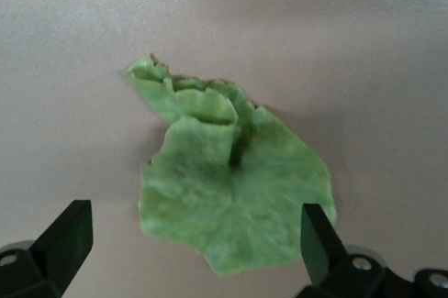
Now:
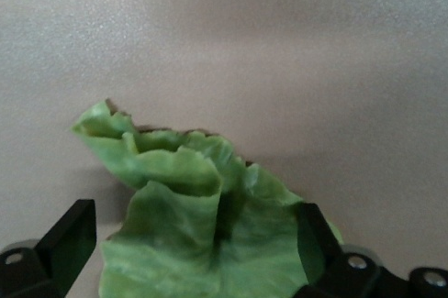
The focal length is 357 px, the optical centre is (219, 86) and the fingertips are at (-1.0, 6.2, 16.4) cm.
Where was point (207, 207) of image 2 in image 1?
[225, 135]
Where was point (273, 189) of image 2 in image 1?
[275, 127]
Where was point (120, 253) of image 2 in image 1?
[156, 174]
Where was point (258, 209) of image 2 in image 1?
[264, 140]
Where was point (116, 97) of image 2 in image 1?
[157, 52]
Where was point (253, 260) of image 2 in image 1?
[257, 180]
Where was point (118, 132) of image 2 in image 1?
[159, 78]
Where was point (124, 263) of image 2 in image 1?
[159, 183]
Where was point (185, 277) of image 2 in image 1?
[206, 191]
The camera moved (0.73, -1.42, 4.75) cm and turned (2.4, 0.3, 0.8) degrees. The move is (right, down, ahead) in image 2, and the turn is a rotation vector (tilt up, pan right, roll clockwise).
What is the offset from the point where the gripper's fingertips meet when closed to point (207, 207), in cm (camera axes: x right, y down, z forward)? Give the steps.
Same point in image 1: (225, 135)
Lens distortion: small
Corrected for the turn = (225, 135) rotated by (-2.4, -0.3, -0.8) degrees = (224, 150)
Parallax in y = 150 - 207 = -57 px
Pixels from centre = 150 - 86 = 64 px
Depth = (focal length * move down - pixels from centre * move ahead) / parallax = (357 * (-1.42) - 64 * 4.75) / (-57) = (-506.94 - 304) / (-57) = -810.94 / (-57) = 14.2 cm
Right of the camera = (x - centre x) * depth / focal length = (207 - 219) * 14.2 / 357 = -0.5 cm
Down from the camera = (y - centre y) * depth / focal length = (207 - 86) * 14.2 / 357 = 4.8 cm
From the fingertips = (right, down, depth) - fingertips = (-0.5, 4.8, 14.2) - (-1.0, 6.2, 16.4) = (0.5, -1.4, -2.2) cm
Would closing now pinch that exact spot? maybe
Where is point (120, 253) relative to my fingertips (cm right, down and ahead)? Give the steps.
Same point in image 1: (156, 174)
Lens distortion: small
Corrected for the turn = (156, 174) rotated by (-2.4, -0.3, -0.8) degrees = (155, 191)
Parallax in y = 191 - 253 = -62 px
Pixels from centre = 191 - 86 = 105 px
Depth = (focal length * move down - pixels from centre * move ahead) / parallax = (357 * (-1.42) - 105 * 4.75) / (-62) = (-506.94 - 498.75) / (-62) = -1005.69 / (-62) = 16.2 cm
Right of the camera = (x - centre x) * depth / focal length = (120 - 219) * 16.2 / 357 = -4.5 cm
Down from the camera = (y - centre y) * depth / focal length = (253 - 86) * 16.2 / 357 = 7.6 cm
From the fingertips = (right, down, depth) - fingertips = (-4.5, 7.6, 16.2) - (-1.0, 6.2, 16.4) = (-3.5, 1.4, -0.2) cm
Would closing now pinch that exact spot? maybe
